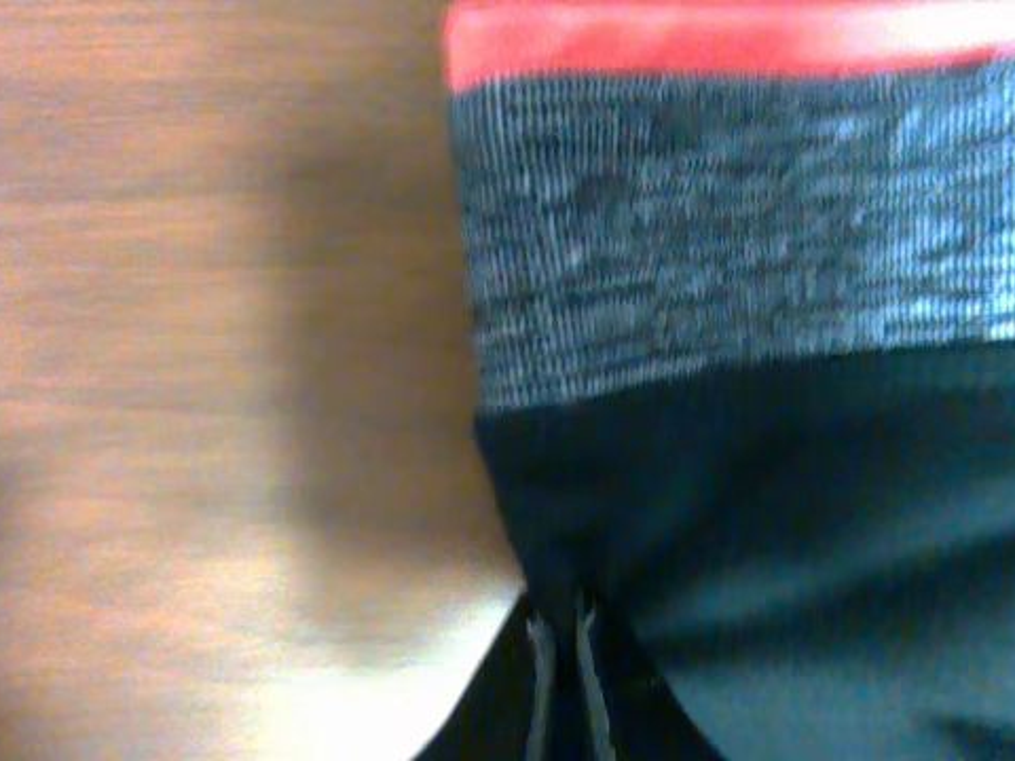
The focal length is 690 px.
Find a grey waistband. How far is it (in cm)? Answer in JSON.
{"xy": [720, 220], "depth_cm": 10.0}
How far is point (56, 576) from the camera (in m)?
0.107
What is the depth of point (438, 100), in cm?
9.7
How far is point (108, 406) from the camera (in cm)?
10.3
